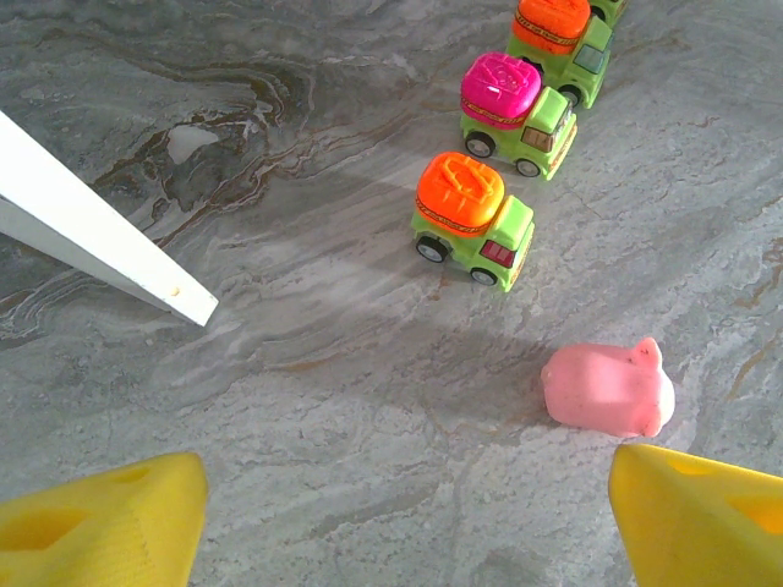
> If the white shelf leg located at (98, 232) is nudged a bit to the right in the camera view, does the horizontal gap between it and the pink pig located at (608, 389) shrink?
yes
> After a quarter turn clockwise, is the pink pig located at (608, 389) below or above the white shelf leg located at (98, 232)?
below
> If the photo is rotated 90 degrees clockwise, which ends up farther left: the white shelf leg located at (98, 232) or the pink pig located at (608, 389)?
the pink pig
